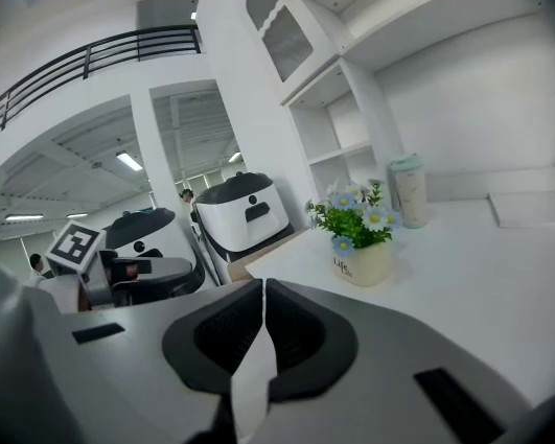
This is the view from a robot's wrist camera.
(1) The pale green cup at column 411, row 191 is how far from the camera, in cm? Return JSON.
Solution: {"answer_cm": 32.7}
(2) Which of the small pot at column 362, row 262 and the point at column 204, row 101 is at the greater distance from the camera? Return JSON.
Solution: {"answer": "point at column 204, row 101"}
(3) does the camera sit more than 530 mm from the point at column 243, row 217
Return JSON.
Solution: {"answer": true}
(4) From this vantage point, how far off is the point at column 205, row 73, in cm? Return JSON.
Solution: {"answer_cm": 124.9}
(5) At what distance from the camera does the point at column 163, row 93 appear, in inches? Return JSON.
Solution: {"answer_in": 45.5}
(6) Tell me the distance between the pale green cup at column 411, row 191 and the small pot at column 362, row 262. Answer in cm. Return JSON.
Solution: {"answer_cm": 24.3}
